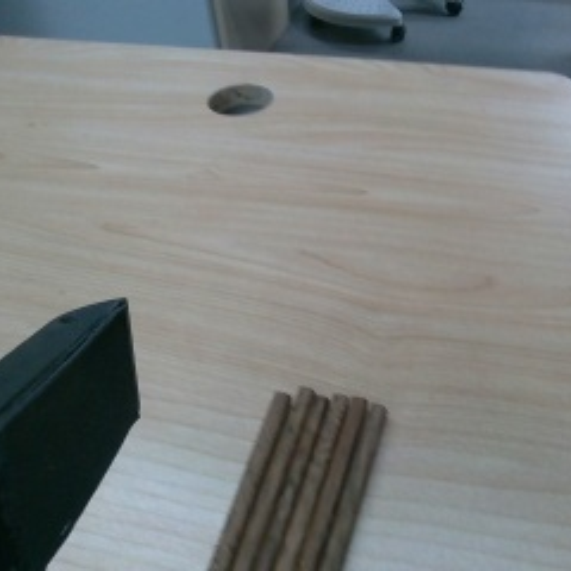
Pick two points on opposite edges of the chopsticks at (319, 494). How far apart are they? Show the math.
Physical size ≈ 4.2 cm
Endpoints: (247, 472), (360, 507)
Size in pixels = √((360 - 247)² + (507 - 472)²) = 118 px
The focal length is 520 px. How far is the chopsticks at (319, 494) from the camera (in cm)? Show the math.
Depth = focal length × physical size / size in pixels = 520 × 4.2 / 118 = 18.5 cm
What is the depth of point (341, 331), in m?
0.236
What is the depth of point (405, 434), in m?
0.202
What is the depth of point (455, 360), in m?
0.224
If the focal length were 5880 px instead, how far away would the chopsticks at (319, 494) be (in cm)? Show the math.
Depth = focal length × physical size / size in pixels = 5880 × 4.2 / 118 = 209.3 cm
